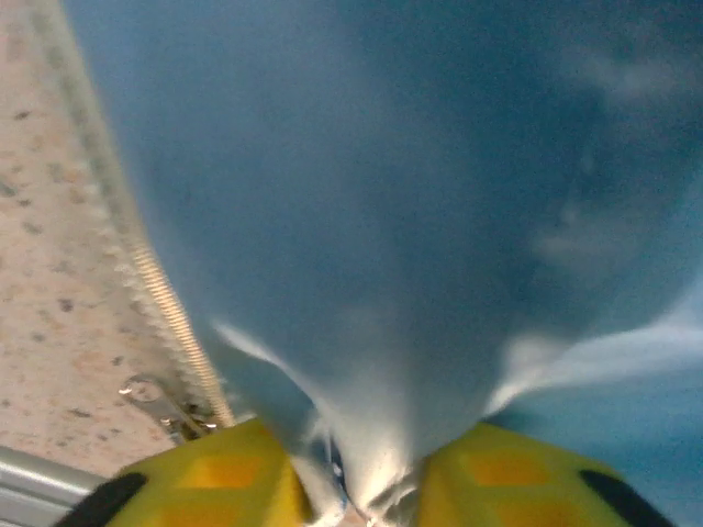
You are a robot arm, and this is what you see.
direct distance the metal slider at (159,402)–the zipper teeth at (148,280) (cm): 3.8
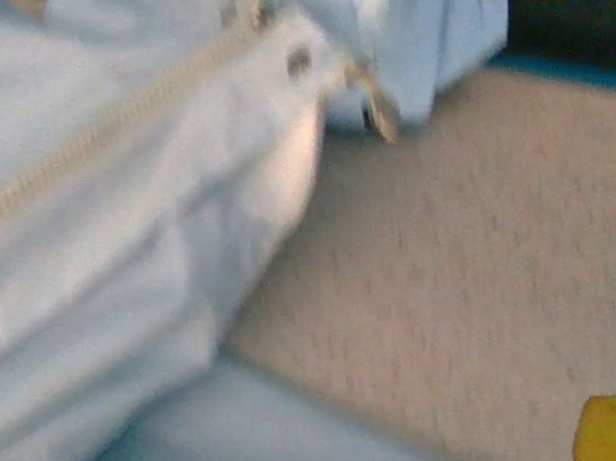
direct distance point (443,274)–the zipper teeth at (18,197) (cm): 21.0
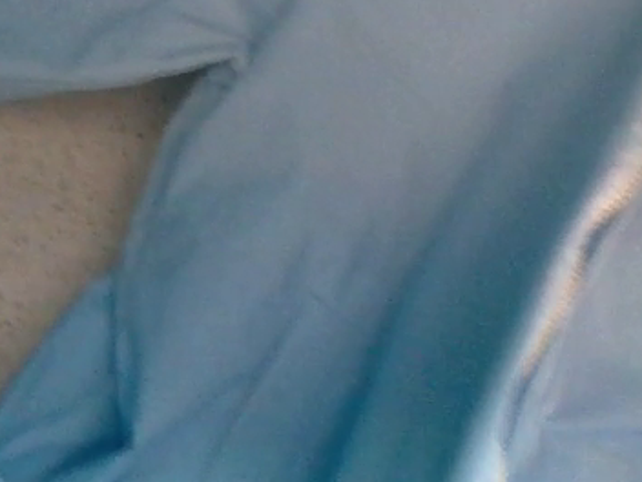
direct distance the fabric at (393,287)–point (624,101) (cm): 15.1
